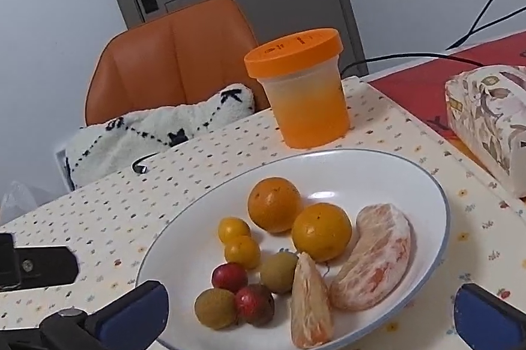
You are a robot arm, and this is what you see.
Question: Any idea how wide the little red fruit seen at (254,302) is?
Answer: 2.2 centimetres

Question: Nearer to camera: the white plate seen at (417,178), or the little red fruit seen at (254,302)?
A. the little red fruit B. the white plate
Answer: A

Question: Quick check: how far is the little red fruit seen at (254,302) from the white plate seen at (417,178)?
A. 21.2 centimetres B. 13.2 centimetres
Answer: B

